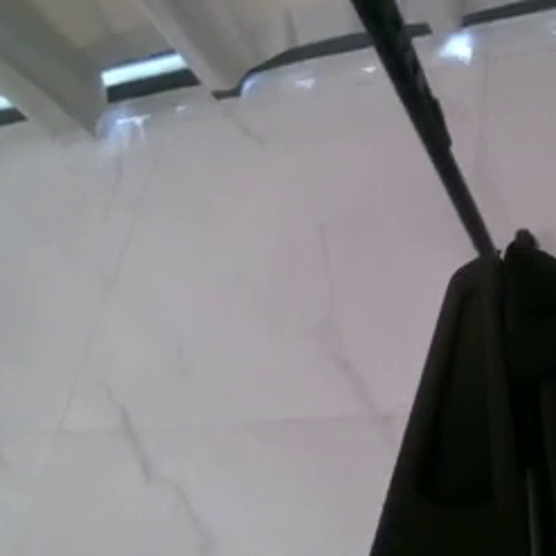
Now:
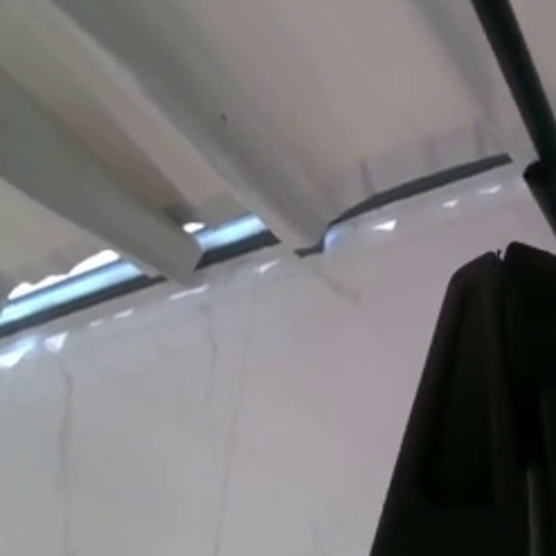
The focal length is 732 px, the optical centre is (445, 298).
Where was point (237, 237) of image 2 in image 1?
[157, 72]
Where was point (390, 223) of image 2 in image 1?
[310, 81]
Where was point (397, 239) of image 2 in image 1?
[314, 94]
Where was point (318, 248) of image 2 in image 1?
[235, 92]
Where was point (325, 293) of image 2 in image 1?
[232, 136]
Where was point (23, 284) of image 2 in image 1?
out of view
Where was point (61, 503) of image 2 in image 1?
out of view
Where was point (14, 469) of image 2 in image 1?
out of view
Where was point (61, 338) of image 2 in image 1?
out of view
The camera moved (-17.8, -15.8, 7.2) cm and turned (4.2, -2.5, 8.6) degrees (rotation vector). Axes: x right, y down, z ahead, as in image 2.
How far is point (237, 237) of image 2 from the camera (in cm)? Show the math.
Same point in image 1: (157, 72)
Lens distortion: small
Corrected for the turn = (157, 72) rotated by (-4.2, 2.5, -8.6) degrees = (172, 174)
Parallax in x = 172 − 237 = -65 px
Pixels from centre = 172 − 445 = -273 px
Depth = (focal length × move right − pixels from centre × move ahead) / parallax = (732 × (-17.8) − (-273) × 7.2) / (-65) = (-13029.6 − (-1965.6)) / (-65) = -11064 / (-65) = 170.2 cm
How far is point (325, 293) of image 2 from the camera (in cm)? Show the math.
Same point in image 1: (232, 136)
Lens distortion: small
Corrected for the turn = (232, 136) rotated by (-4.2, 2.5, -8.6) degrees = (251, 223)
Parallax in x = 251 − 325 = -74 px
Pixels from centre = 251 − 445 = -194 px
Depth = (focal length × move right − pixels from centre × move ahead) / parallax = (732 × (-17.8) − (-194) × 7.2) / (-74) = (-13029.6 − (-1396.8)) / (-74) = -11632.8 / (-74) = 157.2 cm
